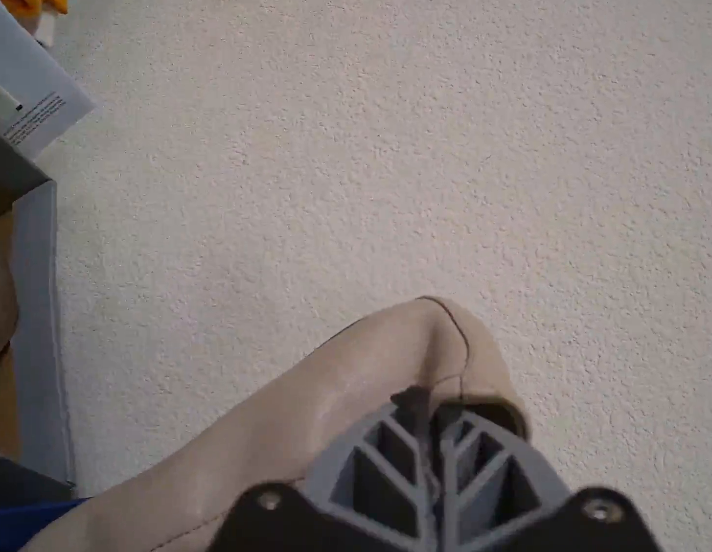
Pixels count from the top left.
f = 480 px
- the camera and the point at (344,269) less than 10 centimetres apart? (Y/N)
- N
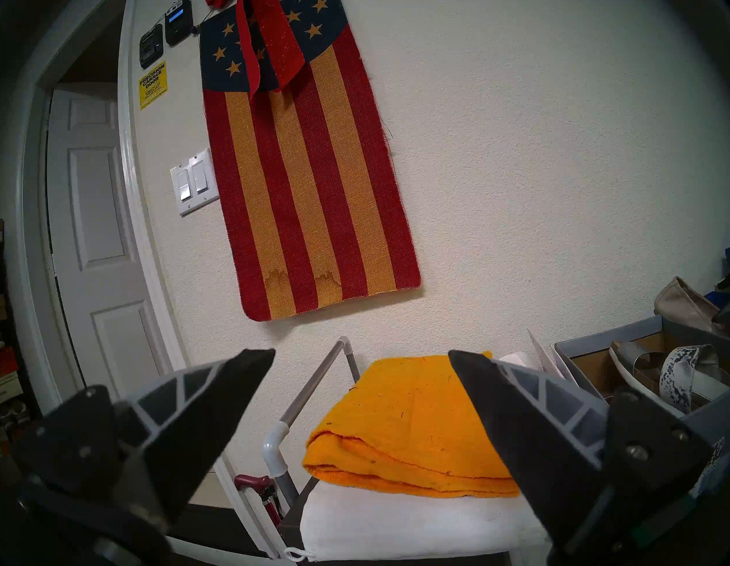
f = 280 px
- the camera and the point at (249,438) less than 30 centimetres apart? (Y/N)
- N
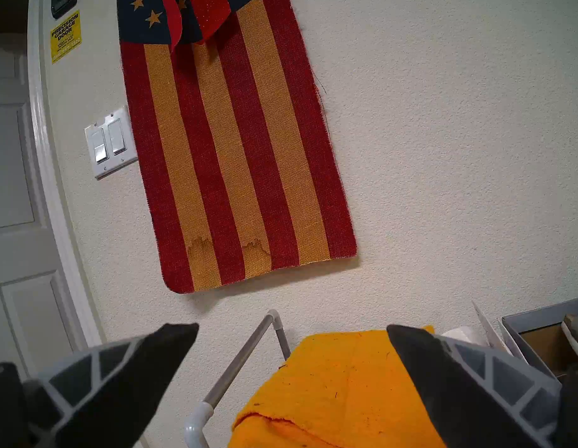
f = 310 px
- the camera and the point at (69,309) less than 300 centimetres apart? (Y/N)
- Y
